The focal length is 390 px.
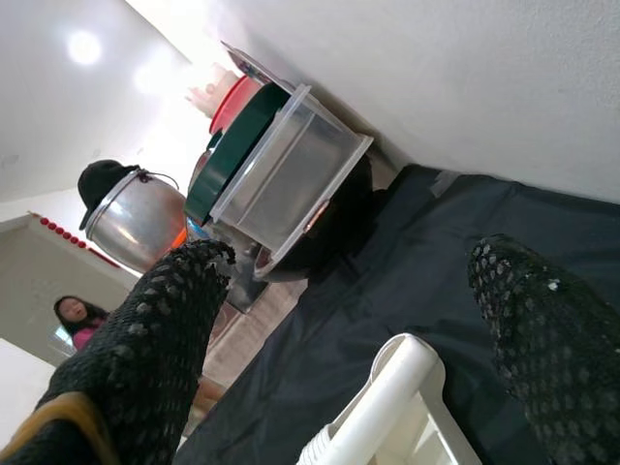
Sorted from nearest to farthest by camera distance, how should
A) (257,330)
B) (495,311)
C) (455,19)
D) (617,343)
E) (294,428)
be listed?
(617,343), (495,311), (455,19), (294,428), (257,330)

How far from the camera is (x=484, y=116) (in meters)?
0.289

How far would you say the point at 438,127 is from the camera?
1.254ft

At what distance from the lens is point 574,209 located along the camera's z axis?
293 mm

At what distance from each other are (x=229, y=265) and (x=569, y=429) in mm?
76

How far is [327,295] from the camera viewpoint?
618 mm

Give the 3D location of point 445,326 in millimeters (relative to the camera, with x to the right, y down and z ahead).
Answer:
(115, 82, 332)

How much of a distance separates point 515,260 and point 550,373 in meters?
0.023

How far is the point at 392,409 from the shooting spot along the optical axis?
0.789ft

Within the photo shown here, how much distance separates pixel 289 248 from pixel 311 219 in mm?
65

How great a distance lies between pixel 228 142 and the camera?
0.635 metres

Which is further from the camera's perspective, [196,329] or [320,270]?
[320,270]

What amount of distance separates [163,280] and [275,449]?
447 millimetres

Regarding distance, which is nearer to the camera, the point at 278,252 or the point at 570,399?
the point at 570,399

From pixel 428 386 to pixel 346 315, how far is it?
9.63 inches

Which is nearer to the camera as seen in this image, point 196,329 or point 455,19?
point 196,329

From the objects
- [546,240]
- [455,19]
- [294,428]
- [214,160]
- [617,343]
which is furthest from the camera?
[214,160]

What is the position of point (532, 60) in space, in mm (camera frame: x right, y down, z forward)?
(114, -87, 199)

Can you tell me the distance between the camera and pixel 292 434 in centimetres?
43.8

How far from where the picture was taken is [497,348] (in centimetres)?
8.6

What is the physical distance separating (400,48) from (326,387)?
350mm

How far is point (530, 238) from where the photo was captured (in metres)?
0.316

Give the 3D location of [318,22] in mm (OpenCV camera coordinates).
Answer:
(8, -189, 355)
